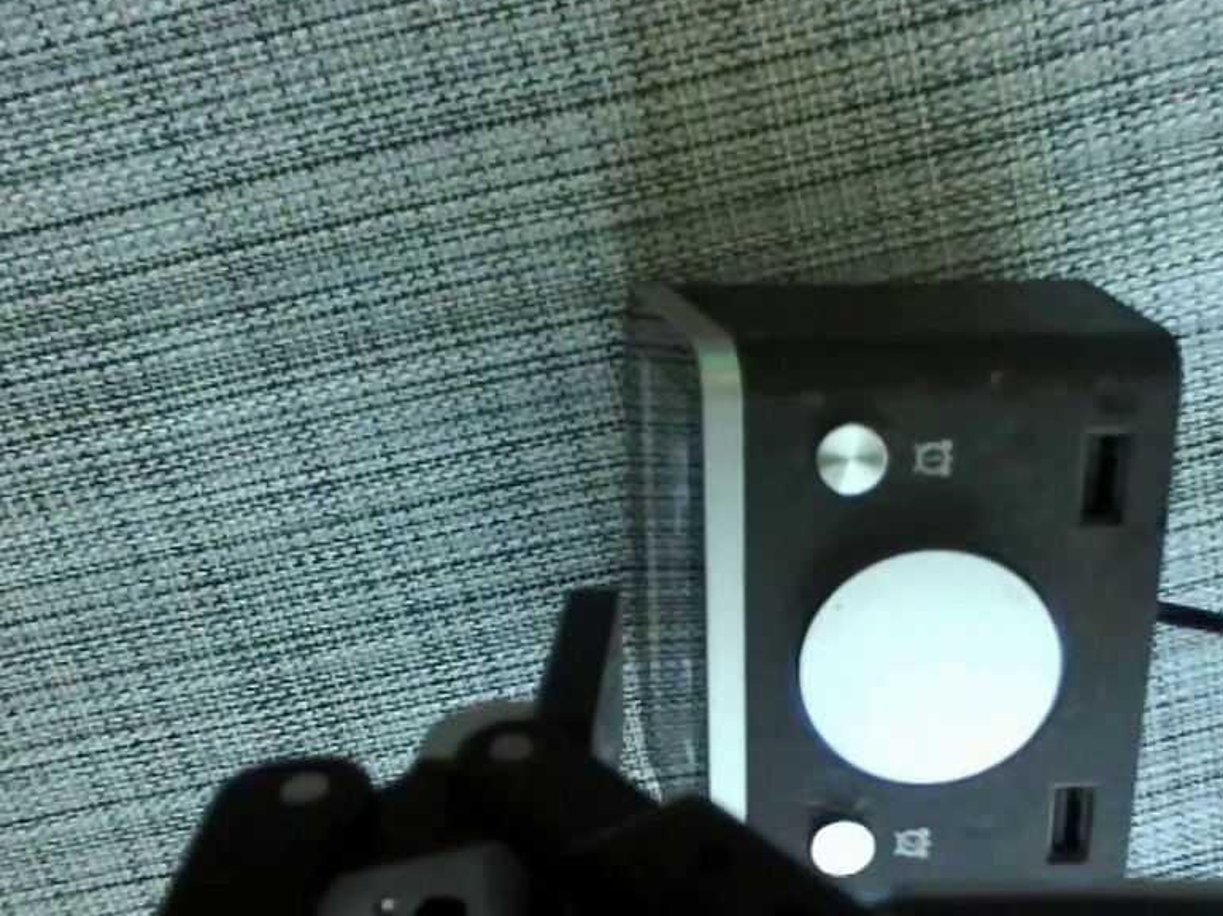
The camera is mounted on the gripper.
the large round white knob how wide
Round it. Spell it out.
four centimetres
